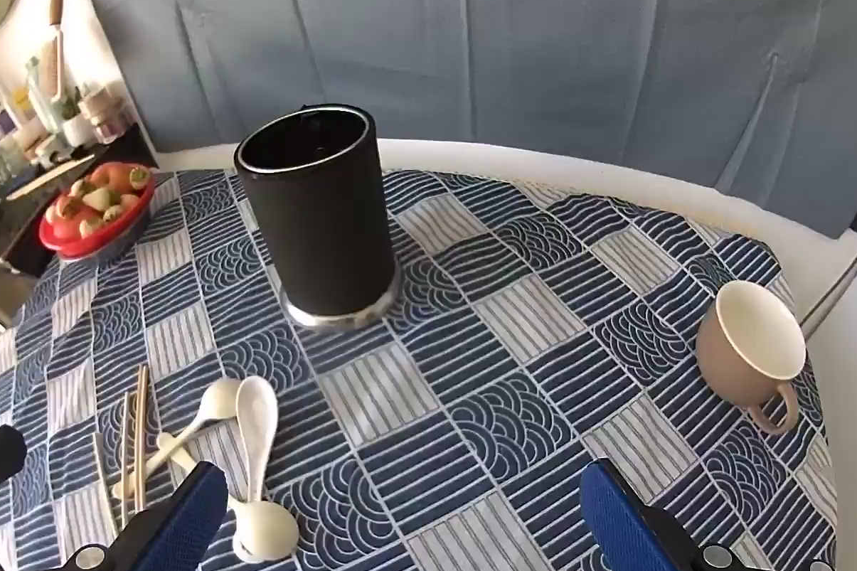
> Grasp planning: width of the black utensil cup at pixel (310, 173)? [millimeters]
Close to 96 mm.
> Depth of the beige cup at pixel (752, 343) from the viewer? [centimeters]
Somewhere near 28.0 cm.
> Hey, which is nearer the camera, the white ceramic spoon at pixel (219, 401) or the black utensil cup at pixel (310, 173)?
It looks like the black utensil cup is nearer.
